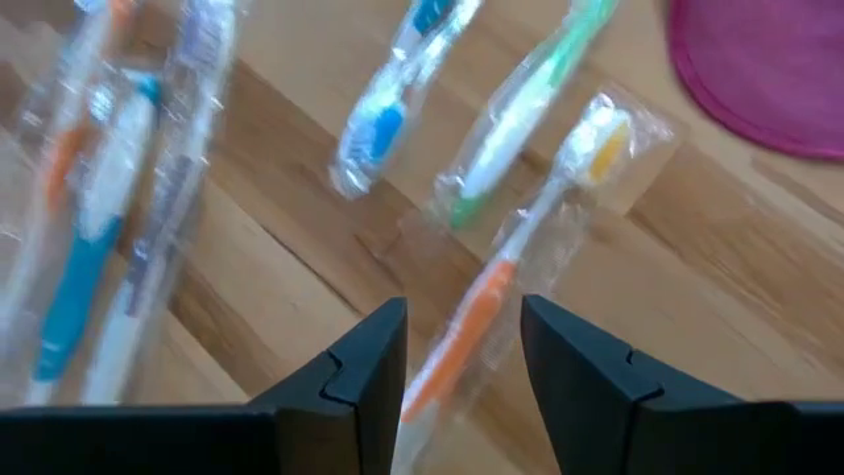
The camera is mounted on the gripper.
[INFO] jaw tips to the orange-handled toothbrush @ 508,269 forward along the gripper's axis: 4 centimetres
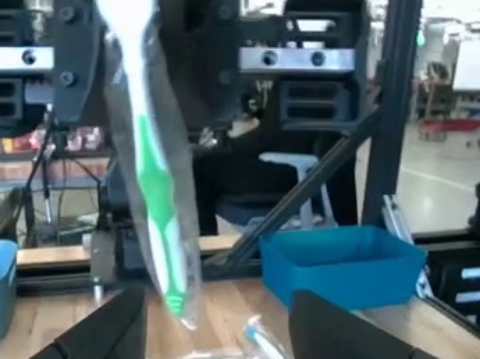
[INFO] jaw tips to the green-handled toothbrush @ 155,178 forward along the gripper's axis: 5 centimetres
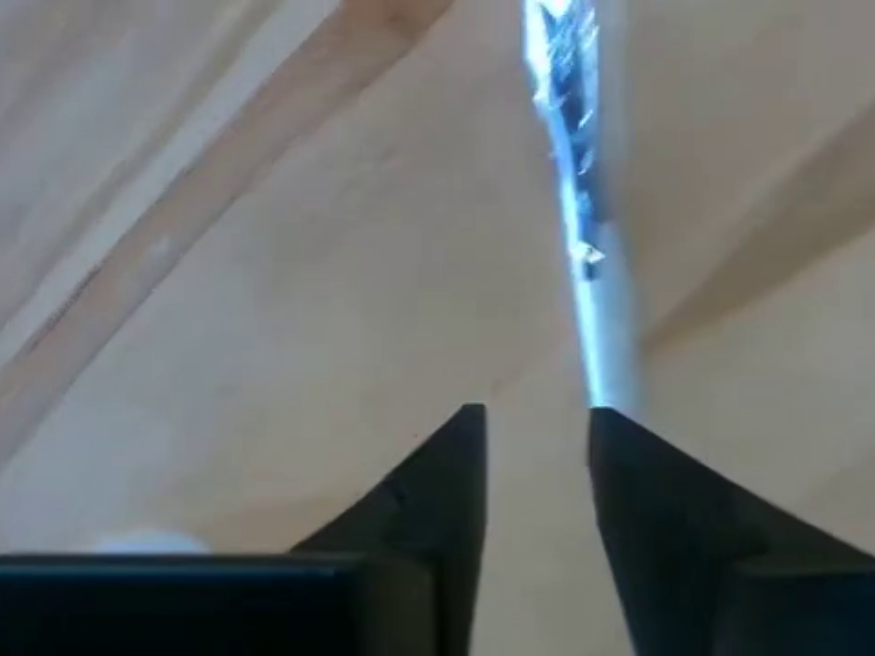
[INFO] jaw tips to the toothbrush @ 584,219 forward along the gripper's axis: 5 centimetres
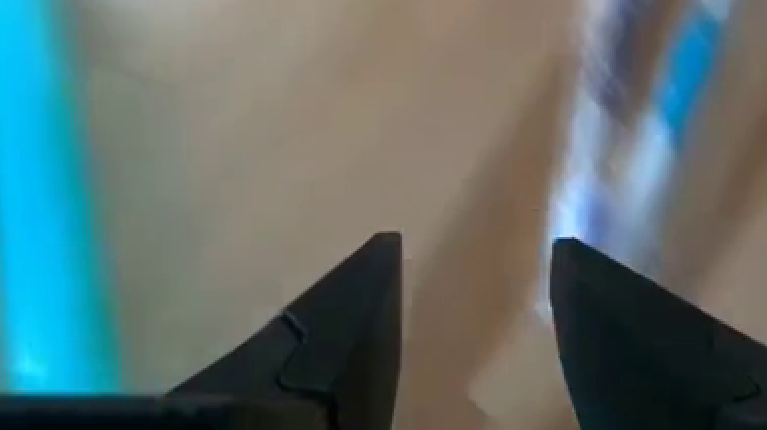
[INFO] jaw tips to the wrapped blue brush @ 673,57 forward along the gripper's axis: 15 centimetres
